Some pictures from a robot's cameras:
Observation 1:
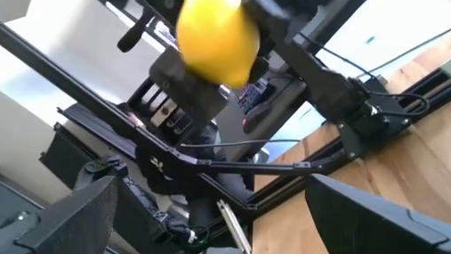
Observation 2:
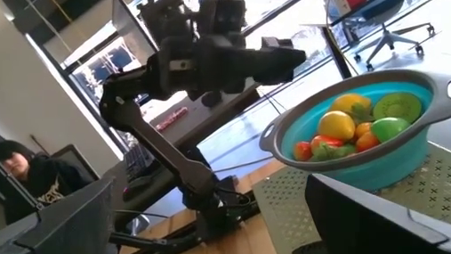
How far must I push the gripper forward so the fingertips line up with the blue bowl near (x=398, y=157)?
About 17.5 centimetres.
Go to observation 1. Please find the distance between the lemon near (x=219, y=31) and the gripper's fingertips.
About 7.5 centimetres.
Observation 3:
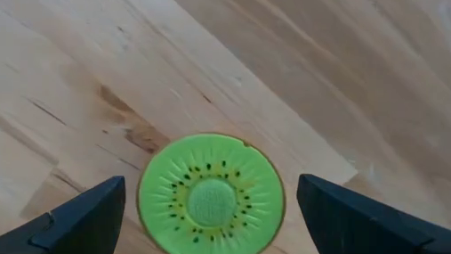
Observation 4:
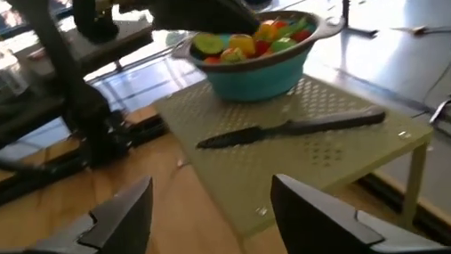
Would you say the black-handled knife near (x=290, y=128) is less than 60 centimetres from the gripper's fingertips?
Yes.
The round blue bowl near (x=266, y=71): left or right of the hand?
Right.
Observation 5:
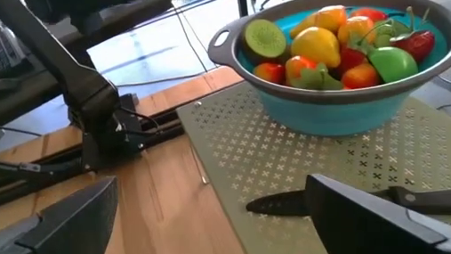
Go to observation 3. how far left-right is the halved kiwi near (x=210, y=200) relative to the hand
0.4 centimetres to the left.
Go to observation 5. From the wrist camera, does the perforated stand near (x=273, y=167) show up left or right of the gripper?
Right.
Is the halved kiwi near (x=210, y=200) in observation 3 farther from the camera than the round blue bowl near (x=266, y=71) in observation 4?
No.
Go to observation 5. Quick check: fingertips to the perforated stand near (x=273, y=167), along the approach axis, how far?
About 15.0 centimetres.
